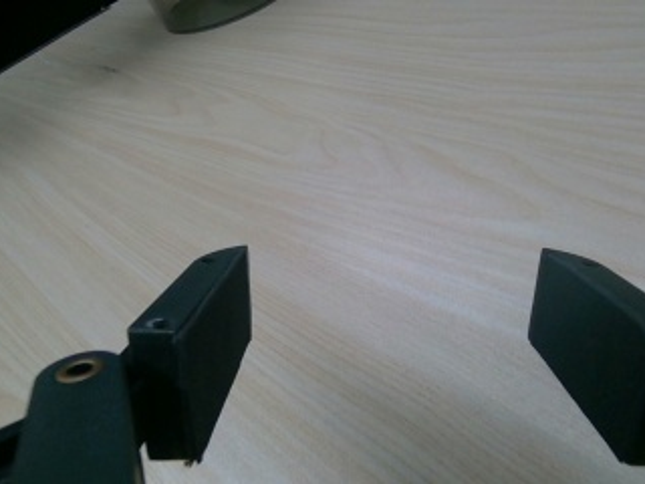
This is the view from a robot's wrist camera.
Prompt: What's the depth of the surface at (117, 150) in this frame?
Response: approximately 29.1 cm

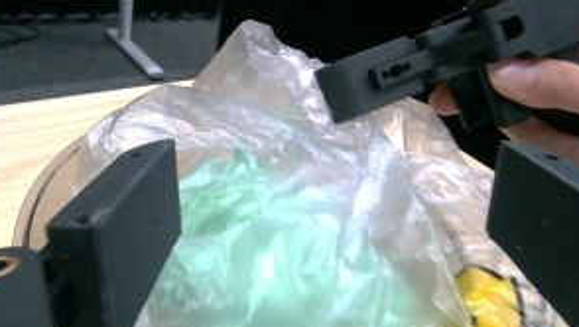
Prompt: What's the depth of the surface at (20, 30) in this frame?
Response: approximately 199.5 cm

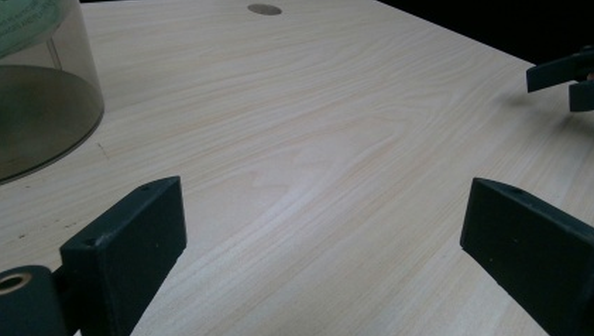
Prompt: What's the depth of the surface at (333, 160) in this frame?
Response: approximately 22.2 cm

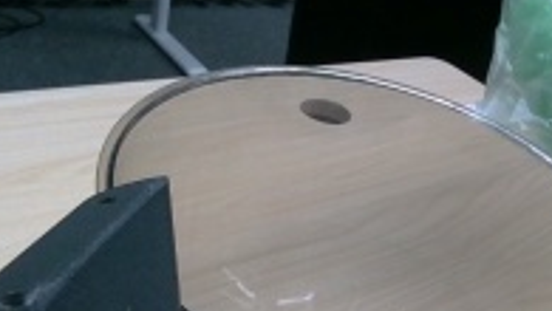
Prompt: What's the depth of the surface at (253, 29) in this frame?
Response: approximately 257.2 cm

